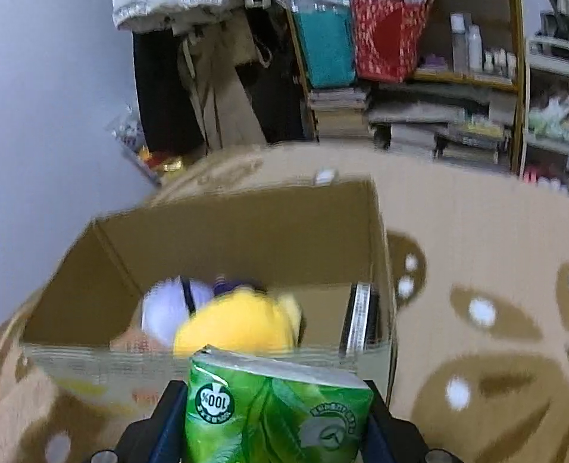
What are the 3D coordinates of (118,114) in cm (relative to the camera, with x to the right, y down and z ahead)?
(-60.1, -45.7, 122.2)

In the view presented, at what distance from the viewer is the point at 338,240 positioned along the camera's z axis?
29.4cm

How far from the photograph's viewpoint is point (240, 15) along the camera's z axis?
1.065 m

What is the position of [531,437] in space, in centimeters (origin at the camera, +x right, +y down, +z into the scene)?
(17.6, 13.3, 18.3)

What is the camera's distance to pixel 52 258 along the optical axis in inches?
43.94

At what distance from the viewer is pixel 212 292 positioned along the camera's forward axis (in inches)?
11.69

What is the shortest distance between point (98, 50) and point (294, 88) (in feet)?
2.365

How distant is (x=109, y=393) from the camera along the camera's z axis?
0.708 ft

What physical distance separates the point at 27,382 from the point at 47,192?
0.975 metres

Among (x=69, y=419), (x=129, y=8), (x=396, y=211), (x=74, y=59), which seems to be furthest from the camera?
(x=74, y=59)

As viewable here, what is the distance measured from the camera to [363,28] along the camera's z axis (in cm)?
89.8

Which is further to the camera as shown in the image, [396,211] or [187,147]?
[187,147]

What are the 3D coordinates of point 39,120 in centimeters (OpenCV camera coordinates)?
(-79.6, -40.6, 98.7)

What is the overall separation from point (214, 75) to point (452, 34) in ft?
2.467

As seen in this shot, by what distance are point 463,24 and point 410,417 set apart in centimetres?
106.5

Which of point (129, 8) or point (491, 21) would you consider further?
point (491, 21)

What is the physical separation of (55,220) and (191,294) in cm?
109.6

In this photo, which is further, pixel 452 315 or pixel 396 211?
pixel 396 211

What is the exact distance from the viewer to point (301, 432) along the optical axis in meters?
0.086

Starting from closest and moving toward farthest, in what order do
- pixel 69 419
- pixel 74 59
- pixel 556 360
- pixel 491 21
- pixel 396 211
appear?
pixel 556 360, pixel 69 419, pixel 396 211, pixel 491 21, pixel 74 59

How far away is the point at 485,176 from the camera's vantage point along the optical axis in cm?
46.0

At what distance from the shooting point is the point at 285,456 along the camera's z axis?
0.084 meters

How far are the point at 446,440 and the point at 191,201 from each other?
0.846 ft
